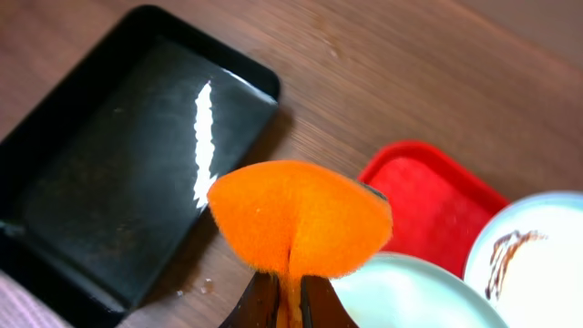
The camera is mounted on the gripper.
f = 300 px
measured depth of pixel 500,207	0.287 meters
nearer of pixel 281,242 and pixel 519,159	Pixel 281,242
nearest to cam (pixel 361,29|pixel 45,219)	Pixel 45,219
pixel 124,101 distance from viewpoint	0.316 meters
